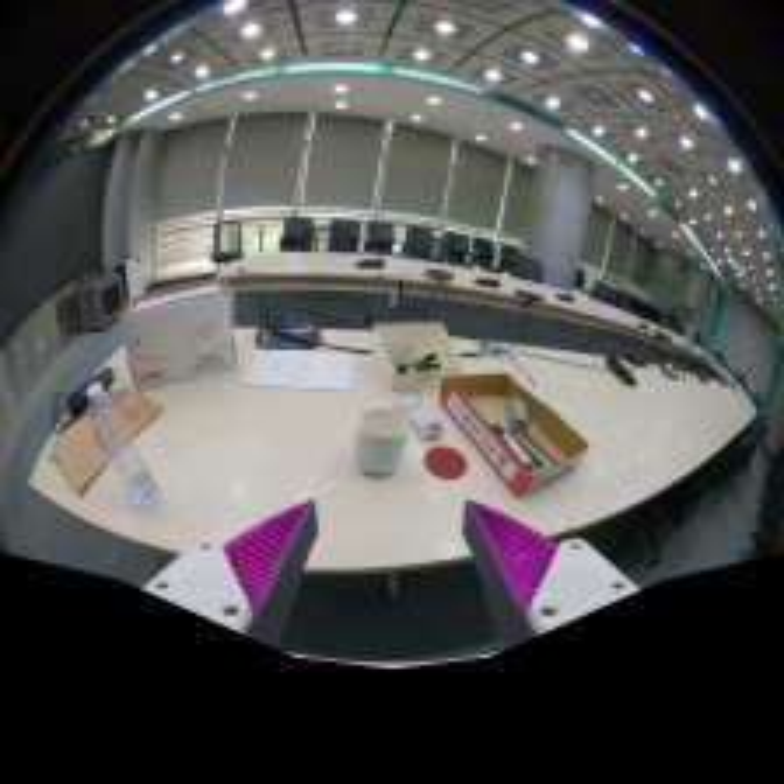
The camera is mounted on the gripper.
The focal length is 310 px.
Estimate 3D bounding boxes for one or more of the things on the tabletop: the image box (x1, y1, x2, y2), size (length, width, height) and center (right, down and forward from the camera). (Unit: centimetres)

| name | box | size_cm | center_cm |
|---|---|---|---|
| white mug | [354, 406, 406, 476] | [8.9, 8.7, 10.1] | [-2.6, 9.6, 55.1] |

